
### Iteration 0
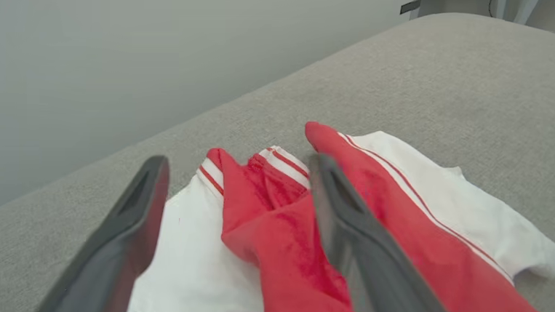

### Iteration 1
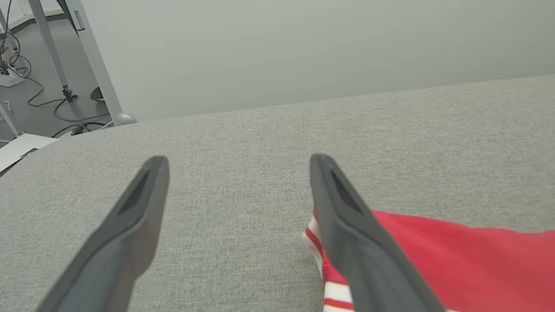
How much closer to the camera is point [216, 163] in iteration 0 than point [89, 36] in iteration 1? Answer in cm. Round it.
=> 27
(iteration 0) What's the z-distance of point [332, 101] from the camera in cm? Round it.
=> 37
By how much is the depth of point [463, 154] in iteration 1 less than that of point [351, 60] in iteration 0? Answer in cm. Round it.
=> 16
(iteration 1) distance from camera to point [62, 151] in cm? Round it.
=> 36
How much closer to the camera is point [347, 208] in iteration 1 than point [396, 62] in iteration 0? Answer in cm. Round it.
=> 35
